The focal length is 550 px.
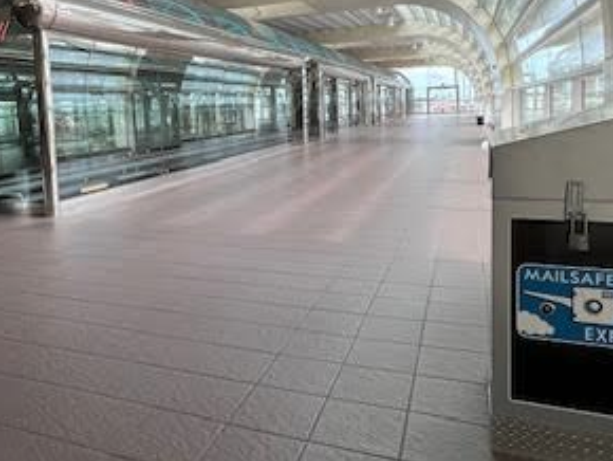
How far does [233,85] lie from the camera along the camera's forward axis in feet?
50.0

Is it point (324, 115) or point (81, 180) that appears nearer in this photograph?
point (81, 180)

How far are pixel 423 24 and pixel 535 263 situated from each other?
69.9 ft

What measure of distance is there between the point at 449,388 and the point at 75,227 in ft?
15.5

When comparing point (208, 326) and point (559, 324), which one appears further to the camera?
point (208, 326)

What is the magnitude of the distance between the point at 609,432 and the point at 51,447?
1.93m

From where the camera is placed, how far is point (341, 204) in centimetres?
716

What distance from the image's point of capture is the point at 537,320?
2.10 meters

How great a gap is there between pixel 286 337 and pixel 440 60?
130 feet

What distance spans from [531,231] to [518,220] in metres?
0.05

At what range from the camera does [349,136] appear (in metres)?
20.6

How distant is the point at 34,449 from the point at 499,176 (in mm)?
1942

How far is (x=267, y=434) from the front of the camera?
221cm

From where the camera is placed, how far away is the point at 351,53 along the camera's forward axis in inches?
1314

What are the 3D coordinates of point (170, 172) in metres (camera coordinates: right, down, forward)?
(-2.66, -1.15, 10.30)

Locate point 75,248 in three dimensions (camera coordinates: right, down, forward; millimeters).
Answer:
(-2203, 157, 5023)

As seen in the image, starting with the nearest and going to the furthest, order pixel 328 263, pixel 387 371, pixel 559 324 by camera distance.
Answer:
pixel 559 324 < pixel 387 371 < pixel 328 263

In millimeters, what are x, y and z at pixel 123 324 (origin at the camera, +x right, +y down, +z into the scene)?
(-1089, 536, 3216)

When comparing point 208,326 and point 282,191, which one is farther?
point 282,191

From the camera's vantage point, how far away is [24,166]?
9.37 meters

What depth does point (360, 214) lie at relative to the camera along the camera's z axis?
6453mm

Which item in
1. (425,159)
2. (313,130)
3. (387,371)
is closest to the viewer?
(387,371)

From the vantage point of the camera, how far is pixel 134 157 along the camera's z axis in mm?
10054
